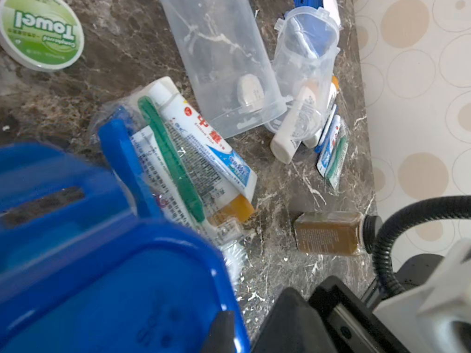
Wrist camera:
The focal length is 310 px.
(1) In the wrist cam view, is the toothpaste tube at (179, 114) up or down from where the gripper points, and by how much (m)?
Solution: Up 0.012 m.
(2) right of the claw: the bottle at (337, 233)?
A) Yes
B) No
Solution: A
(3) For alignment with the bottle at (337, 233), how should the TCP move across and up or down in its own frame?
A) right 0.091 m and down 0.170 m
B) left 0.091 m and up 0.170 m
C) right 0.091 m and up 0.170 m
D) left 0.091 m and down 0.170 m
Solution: A
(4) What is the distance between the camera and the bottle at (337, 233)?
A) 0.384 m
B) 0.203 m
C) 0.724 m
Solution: A
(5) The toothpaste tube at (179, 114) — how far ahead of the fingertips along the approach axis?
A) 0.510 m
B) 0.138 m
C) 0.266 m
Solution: B
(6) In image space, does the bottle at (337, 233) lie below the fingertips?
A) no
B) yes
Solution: A
